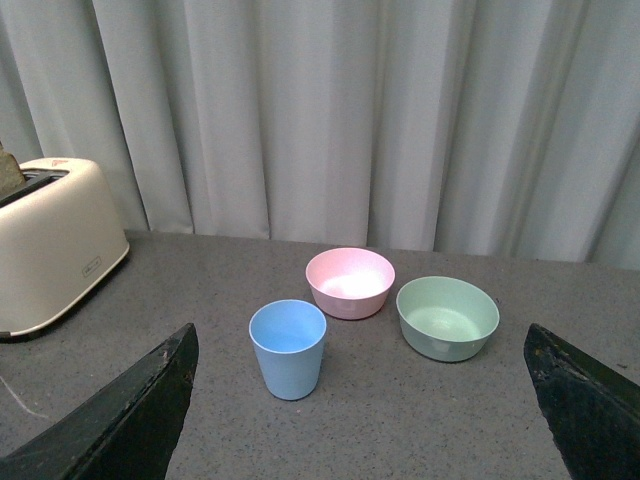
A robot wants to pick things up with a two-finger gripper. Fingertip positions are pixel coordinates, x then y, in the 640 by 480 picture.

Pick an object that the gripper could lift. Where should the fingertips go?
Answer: [[245, 348], [332, 341]]

